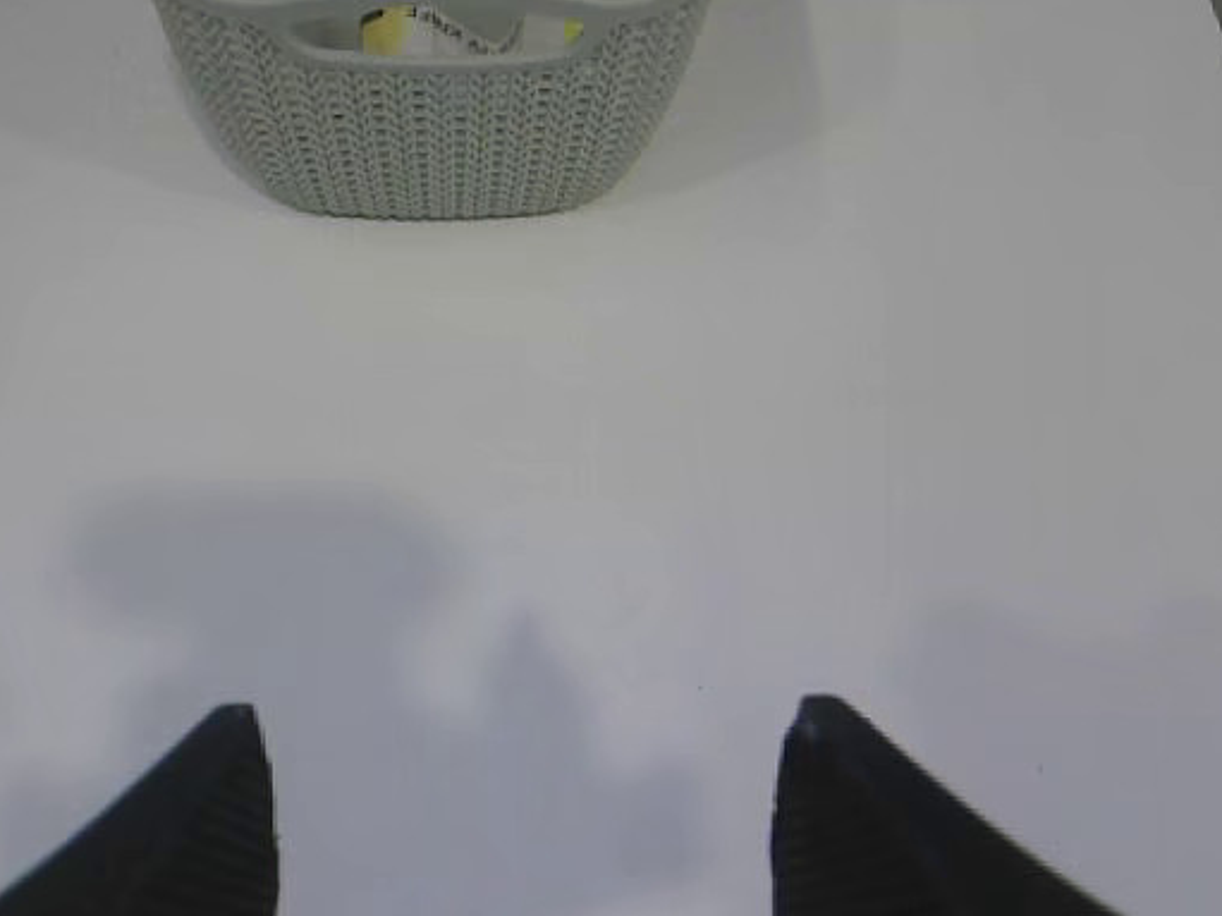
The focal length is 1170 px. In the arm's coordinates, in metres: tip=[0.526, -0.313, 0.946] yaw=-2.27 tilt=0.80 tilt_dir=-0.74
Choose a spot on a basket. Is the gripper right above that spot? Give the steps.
Basket: pixel (343, 132)
Going straight down, the gripper lands at: (483, 854)
Error right in the picture ≈ -0.038 m
Error up in the picture ≈ 0.181 m
Picture right, in the arm's axes = (cos(yaw), sin(yaw)) = (cos(-2.27), sin(-2.27)) = (-0.644, -0.765)
Picture up, in the arm's axes = (-sin(yaw), cos(yaw)) = (0.765, -0.644)
Move = error right × picture right + error up × picture up = -0.038 × (-0.644, -0.765) + 0.181 × (0.765, -0.644) = (0.163, -0.087) m
Goal = tip + move = (0.526, -0.313) + (0.163, -0.087) = (0.689, -0.400) m
Length of the move = √(0.163² + (-0.087)²) = 0.185 m
Lined up (within 0.02 m)? 0.185 ≥ 0.02, so no
